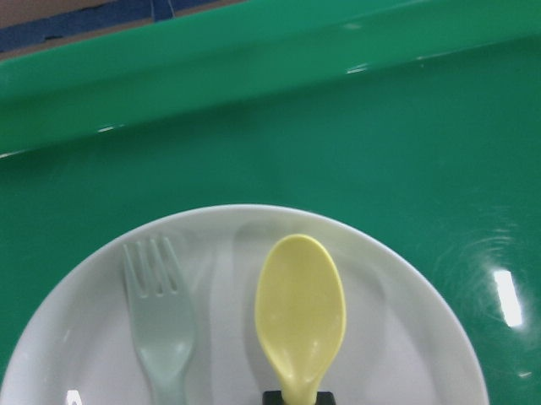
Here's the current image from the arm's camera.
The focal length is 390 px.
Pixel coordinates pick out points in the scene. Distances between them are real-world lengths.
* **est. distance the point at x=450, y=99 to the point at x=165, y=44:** 5 inches
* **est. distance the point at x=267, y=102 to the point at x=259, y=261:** 3 inches
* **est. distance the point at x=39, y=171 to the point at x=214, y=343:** 4 inches
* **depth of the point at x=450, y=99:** 7 inches
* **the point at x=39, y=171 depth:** 7 inches
